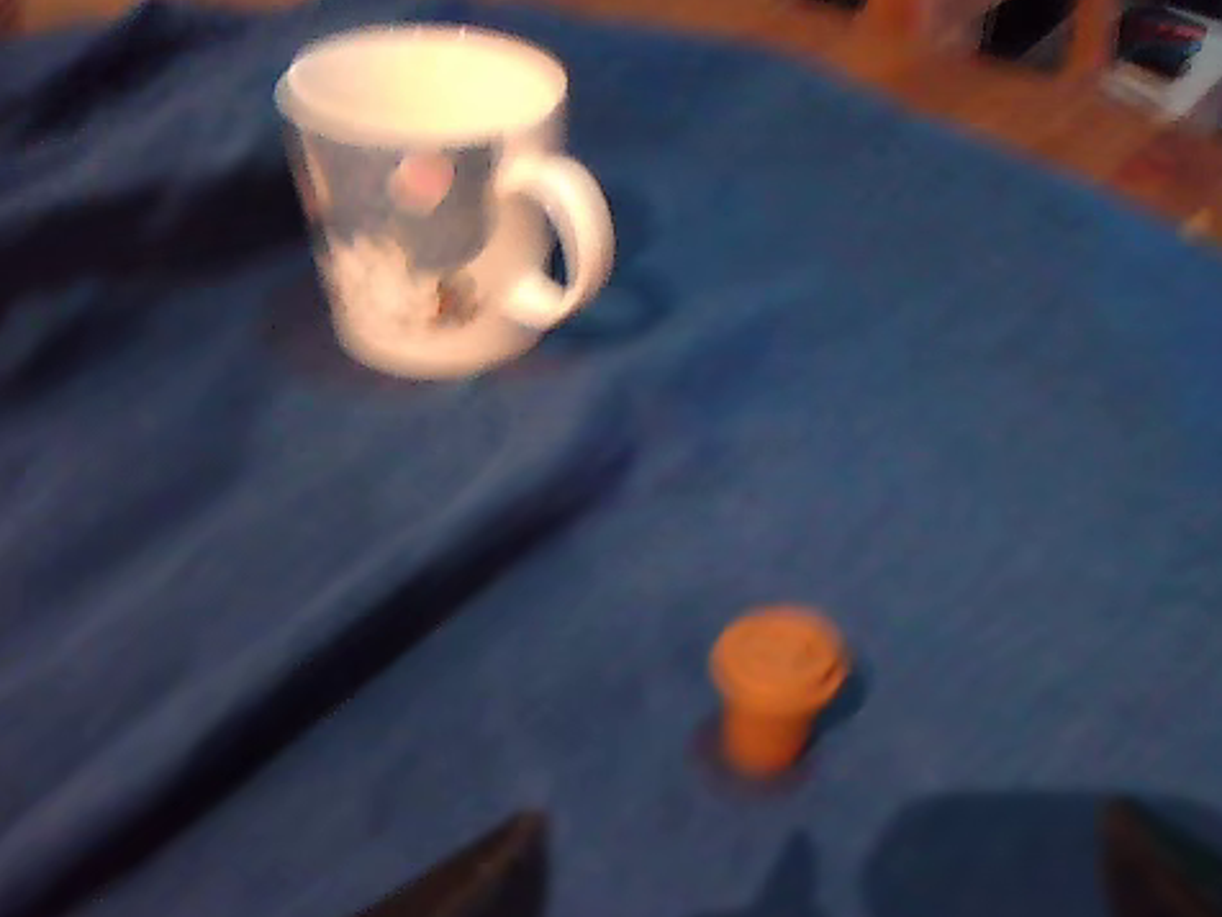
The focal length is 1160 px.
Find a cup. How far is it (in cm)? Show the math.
Position in the image: (442, 188)
Endpoints: (407, 27), (495, 362)
Span in the image = sqrt((495 - 407)^2 + (362 - 27)^2) = 346 px
Actual span: about 11.1 cm
Distance from the camera = focal length * actual span / span in the image = 1160 * 11.1 / 346 = 37.2 cm
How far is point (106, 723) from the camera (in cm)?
26.0
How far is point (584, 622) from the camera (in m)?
0.303
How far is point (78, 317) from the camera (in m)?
0.352
